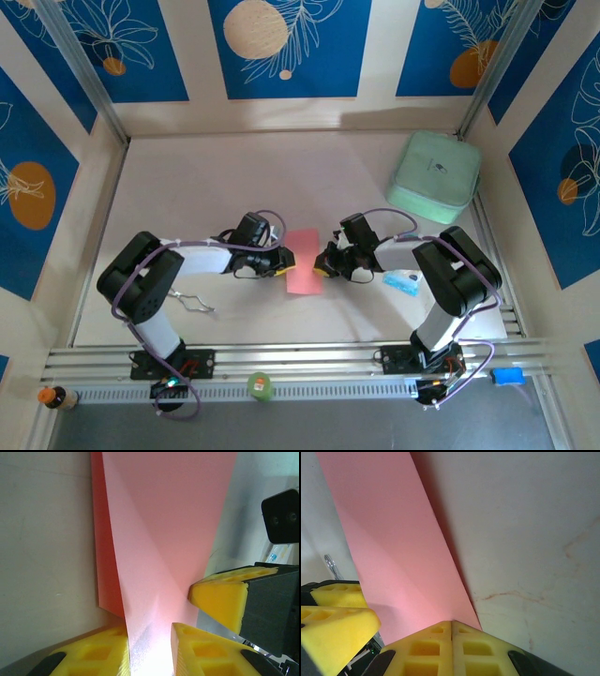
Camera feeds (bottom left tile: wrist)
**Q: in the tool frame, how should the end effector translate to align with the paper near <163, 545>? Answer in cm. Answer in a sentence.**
The planar move that aligns the end effector with the paper near <163, 545> is 1 centimeter to the right and 4 centimeters up.

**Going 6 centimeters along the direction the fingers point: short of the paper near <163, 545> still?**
No

